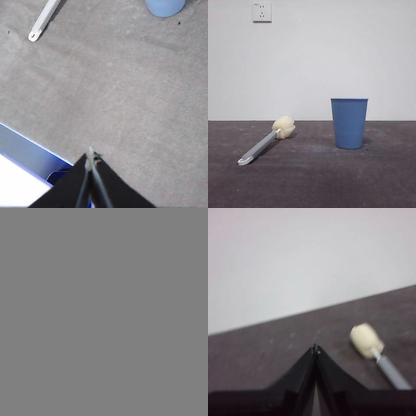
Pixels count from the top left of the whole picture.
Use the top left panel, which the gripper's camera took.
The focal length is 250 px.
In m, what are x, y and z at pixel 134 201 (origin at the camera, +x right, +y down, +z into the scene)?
(0.010, 0.033, 0.083)

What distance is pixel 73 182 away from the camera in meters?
0.10

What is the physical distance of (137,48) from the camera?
38.6 centimetres

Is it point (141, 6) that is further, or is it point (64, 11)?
point (64, 11)

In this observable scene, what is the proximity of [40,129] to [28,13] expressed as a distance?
230 millimetres

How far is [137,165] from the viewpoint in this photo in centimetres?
33.2

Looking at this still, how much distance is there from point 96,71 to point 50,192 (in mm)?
317

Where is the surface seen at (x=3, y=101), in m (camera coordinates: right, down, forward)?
(-0.173, -0.005, 0.422)

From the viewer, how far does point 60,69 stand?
16.21 inches

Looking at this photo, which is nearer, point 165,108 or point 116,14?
point 165,108

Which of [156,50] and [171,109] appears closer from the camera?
[171,109]

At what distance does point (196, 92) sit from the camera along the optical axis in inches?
13.47

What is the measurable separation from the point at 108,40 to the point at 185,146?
0.20 meters

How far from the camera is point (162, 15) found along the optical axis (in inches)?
15.15

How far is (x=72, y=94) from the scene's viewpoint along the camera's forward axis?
0.39m

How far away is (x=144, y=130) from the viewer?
0.34 meters

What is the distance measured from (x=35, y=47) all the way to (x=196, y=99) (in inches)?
11.07
